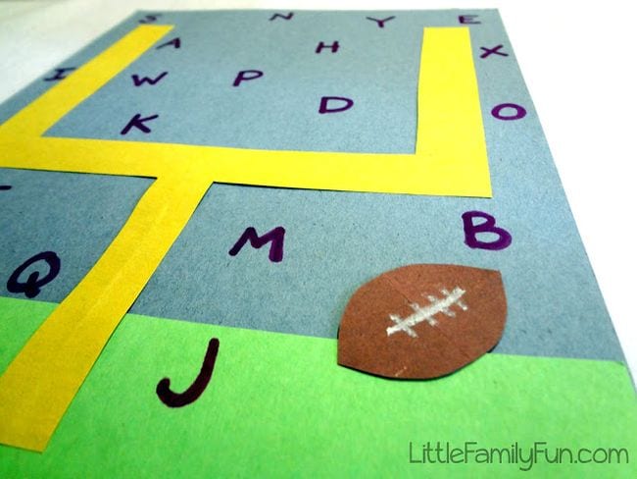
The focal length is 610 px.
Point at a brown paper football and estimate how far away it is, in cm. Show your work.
Position in the image: (422, 321)
Edges: (338, 343), (505, 299)
Size in pixels = √((505 - 338)² + (343 - 299)²) = 173 px
Actual size ≈ 4.7 cm
Depth = focal length × actual size / size in pixels = 610 × 4.7 / 173 = 16.6 cm
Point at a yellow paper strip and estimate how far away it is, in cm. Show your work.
Position in the image: (451, 112)
Edges: (441, 29), (461, 194)
Size in pixels = √((461 - 441)² + (194 - 29)²) = 166 px
Actual size ≈ 6.5 cm
Depth = focal length × actual size / size in pixels = 610 × 6.5 / 166 = 23.9 cm
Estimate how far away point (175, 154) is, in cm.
23.3
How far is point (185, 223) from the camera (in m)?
0.20
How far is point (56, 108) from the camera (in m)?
0.27
